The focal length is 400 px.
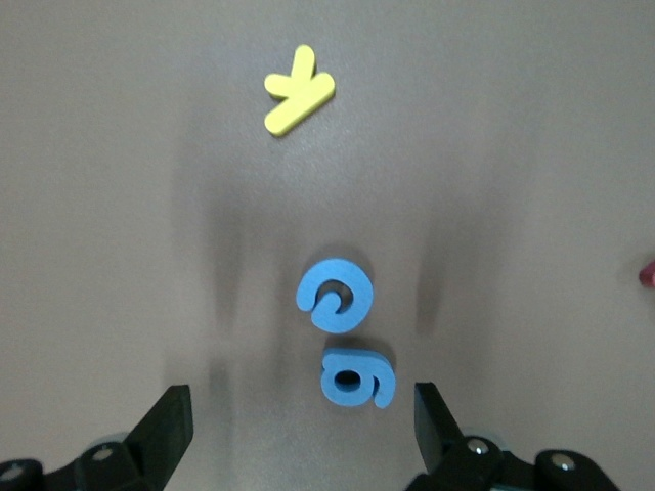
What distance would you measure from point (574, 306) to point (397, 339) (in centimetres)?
8.0

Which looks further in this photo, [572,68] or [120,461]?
[572,68]

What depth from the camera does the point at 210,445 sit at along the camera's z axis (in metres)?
0.183

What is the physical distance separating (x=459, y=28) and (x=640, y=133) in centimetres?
8.9

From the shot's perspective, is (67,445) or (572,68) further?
(67,445)

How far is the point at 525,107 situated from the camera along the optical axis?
0.165 m

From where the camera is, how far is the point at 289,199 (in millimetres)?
171

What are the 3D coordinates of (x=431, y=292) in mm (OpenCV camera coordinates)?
(45, 20, 174)

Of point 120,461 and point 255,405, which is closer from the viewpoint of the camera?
point 120,461

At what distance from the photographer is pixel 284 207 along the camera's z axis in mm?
171

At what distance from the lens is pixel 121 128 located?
16.8 cm

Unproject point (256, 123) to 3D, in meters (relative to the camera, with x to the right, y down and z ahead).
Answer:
(-0.031, -0.052, 0.167)

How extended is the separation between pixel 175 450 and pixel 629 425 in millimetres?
195

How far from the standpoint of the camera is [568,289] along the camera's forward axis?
173 millimetres

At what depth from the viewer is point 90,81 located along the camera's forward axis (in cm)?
16.6

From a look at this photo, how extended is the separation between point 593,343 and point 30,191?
0.846 feet

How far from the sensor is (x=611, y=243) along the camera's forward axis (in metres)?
0.171
